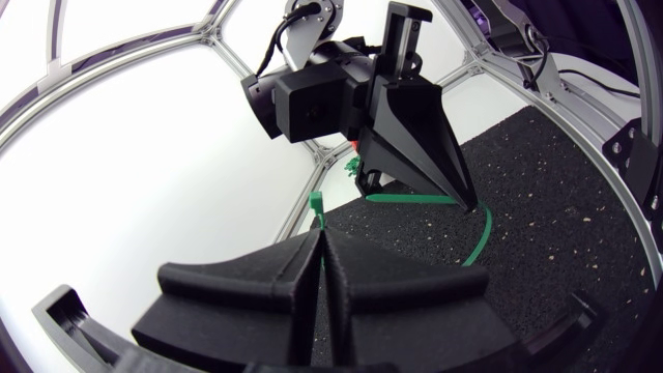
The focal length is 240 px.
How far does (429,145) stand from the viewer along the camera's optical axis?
11.9cm

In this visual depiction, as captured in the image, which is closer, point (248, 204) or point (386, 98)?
point (386, 98)

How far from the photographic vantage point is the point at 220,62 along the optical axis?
32.18 inches

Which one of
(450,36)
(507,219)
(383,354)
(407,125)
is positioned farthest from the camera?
(450,36)

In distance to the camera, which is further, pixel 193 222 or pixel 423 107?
pixel 193 222

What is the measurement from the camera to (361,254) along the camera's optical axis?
0.068 m

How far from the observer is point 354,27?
671mm

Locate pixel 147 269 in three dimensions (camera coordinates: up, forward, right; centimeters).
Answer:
(-21.9, 37.1, -37.8)

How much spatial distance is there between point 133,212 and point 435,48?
3.169 ft

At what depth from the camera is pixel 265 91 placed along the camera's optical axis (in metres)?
0.208

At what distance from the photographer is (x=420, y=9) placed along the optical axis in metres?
0.103

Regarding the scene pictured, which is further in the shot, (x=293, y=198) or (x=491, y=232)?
(x=293, y=198)

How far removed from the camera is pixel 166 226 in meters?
0.452

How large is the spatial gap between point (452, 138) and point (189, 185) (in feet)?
1.965

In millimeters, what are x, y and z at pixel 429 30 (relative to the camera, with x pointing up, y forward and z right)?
(443, 600, 345)

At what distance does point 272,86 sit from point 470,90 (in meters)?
0.585

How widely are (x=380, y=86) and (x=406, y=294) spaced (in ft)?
0.408

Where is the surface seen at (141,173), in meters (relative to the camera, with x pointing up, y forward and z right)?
(-0.011, 0.453, -0.443)

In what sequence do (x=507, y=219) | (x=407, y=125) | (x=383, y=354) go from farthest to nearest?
(x=507, y=219) > (x=407, y=125) > (x=383, y=354)

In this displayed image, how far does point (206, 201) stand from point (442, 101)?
73.6 centimetres

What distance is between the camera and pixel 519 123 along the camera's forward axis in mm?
293

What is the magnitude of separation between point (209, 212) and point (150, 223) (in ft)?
0.542

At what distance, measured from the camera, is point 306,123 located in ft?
0.531
